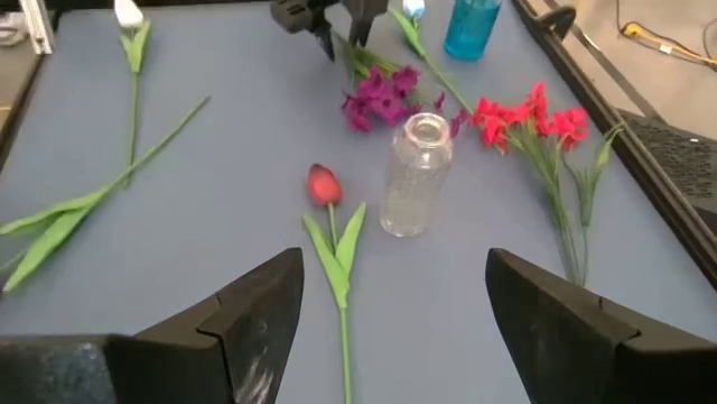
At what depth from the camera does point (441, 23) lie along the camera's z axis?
0.597 m

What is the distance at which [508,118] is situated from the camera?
1.484 feet

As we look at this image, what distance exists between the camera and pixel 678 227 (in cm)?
40.7

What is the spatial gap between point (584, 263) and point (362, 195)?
0.250 m

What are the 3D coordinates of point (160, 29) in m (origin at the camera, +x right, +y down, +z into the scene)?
(-0.310, -0.263, 0.542)

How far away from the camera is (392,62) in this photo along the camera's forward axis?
531mm

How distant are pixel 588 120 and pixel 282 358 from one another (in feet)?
1.811

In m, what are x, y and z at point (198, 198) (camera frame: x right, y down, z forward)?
(-0.182, -0.006, 0.395)

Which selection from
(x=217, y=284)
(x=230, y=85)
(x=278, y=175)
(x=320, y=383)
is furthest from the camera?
(x=230, y=85)

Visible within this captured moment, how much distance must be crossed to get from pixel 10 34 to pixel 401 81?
563 millimetres

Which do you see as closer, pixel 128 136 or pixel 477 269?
pixel 477 269

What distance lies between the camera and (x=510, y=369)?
12.73 inches

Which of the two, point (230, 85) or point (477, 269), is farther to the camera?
point (230, 85)

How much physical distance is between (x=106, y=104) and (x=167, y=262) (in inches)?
9.81

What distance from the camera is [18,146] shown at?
0.414 m

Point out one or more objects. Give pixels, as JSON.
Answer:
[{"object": "clear vase", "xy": [417, 174]}]

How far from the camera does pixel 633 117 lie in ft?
3.036

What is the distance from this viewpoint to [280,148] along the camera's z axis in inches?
17.24
